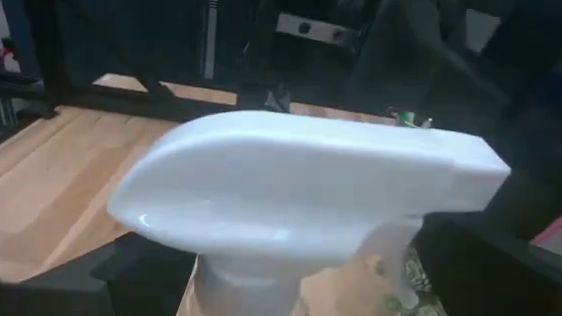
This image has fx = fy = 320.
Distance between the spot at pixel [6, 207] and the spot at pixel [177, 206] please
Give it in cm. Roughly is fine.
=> 44 centimeters
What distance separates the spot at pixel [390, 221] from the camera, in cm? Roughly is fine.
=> 8 centimeters
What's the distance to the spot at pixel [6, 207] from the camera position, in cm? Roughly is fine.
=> 38 centimeters
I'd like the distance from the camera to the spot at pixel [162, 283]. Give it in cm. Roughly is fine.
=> 8 centimeters
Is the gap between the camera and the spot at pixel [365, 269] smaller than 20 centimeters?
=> no
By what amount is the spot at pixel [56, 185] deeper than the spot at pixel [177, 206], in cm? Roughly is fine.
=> 35 centimeters
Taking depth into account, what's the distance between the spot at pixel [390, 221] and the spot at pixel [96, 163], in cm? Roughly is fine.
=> 50 centimeters
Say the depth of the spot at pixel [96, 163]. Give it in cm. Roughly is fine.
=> 48 centimeters
